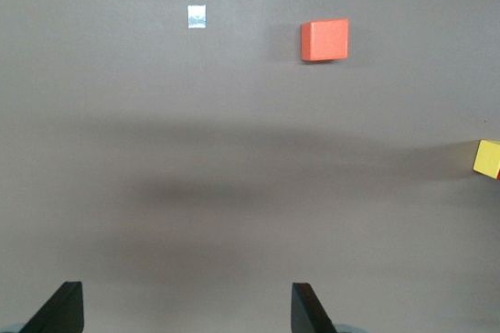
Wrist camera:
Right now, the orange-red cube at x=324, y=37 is 400 millimeters from the gripper tips.
